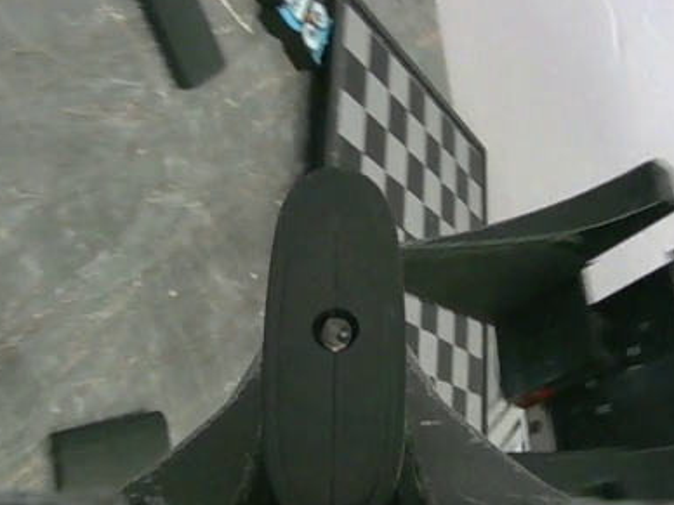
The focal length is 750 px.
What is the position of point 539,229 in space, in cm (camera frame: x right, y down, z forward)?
(7.6, -0.8, 28.3)

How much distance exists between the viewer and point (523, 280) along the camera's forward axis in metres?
0.299

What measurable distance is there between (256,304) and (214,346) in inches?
1.86

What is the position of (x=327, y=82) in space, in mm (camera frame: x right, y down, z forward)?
(-7, -120, 531)

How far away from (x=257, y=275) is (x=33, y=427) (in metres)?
0.176

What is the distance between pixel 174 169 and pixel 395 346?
0.349 meters

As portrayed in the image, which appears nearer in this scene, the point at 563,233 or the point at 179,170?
the point at 563,233

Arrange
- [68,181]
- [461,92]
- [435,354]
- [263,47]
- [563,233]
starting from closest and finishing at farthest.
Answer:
[563,233] → [68,181] → [263,47] → [435,354] → [461,92]

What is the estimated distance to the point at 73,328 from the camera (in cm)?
34.2

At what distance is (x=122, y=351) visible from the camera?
0.365 metres

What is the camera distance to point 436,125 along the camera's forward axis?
0.688 metres

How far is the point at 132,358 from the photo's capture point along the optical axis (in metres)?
0.370

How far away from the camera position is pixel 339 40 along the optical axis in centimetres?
54.2

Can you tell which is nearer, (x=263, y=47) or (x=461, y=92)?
(x=263, y=47)

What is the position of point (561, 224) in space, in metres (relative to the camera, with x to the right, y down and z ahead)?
(0.085, -0.010, 0.282)

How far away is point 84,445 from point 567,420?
209 millimetres

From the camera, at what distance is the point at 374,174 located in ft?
1.861

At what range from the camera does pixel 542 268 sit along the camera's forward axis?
0.959ft

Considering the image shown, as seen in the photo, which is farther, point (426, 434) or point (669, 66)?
point (669, 66)

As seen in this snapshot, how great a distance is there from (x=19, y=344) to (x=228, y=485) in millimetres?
269

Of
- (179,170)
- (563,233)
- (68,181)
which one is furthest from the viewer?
(179,170)

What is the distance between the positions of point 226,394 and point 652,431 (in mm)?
245

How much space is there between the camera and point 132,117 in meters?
0.387
